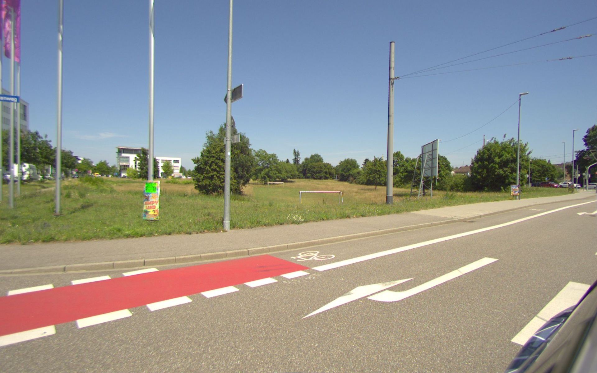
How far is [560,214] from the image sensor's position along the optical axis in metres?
15.2

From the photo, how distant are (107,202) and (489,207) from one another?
21.2 meters

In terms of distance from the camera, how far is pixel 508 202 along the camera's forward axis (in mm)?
21052

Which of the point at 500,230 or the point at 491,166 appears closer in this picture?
the point at 500,230

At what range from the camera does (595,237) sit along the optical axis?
29.2 feet

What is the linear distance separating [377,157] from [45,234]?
7617 centimetres

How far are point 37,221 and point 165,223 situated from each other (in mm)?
4378

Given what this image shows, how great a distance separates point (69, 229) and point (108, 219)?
2.87 meters

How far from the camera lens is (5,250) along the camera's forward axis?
21.3 ft

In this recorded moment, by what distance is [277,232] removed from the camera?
8.53 meters

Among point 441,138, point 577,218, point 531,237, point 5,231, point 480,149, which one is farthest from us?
point 480,149

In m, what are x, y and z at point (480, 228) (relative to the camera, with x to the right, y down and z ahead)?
(6.38, 1.50, 10.59)

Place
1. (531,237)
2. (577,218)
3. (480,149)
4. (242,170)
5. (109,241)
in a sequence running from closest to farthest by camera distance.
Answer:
(109,241)
(531,237)
(577,218)
(242,170)
(480,149)

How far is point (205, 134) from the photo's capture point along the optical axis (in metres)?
56.6

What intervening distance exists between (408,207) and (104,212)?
46.2 feet

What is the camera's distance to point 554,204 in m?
21.2

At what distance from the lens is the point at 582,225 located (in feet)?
36.8

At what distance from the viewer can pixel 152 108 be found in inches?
386

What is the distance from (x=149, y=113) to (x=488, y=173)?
67473 mm

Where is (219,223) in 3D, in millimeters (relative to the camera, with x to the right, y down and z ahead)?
(-2171, 1145, 8925)

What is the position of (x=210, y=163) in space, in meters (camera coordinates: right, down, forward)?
(-13.10, -2.88, 48.09)

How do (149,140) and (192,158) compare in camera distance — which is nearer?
(149,140)

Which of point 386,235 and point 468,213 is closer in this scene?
point 386,235
